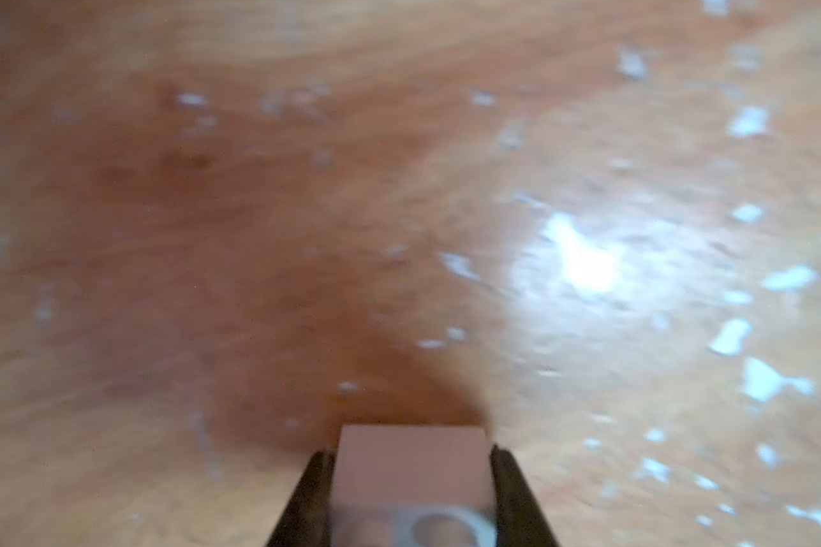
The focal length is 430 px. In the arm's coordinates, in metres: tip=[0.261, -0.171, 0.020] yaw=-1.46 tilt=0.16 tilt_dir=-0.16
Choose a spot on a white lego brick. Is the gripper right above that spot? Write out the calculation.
White lego brick: pixel (411, 522)
Spot straight below the gripper: (405, 472)
Error right in the picture ≈ 0.001 m
Error up in the picture ≈ 0.005 m, ignoring height (the point only appears below the landing spot because of the viewpoint)
Picture right, in the arm's axes = (cos(yaw), sin(yaw)) = (cos(-1.46), sin(-1.46)) = (0.111, -0.994)
Picture up, in the arm's axes = (-sin(yaw), cos(yaw)) = (0.994, 0.111)
Move = error right × picture right + error up × picture up = 0.001 × (0.111, -0.994) + 0.005 × (0.994, 0.111) = (0.005, 0.000) m
New position = tip + move = (0.261, -0.171) + (0.005, 0.000) = (0.266, -0.171) m
Length of the move = √(0.005² + 0.000²) = 0.005 m
Lined up (within 0.02 m)? 0.005 < 0.02, so yes
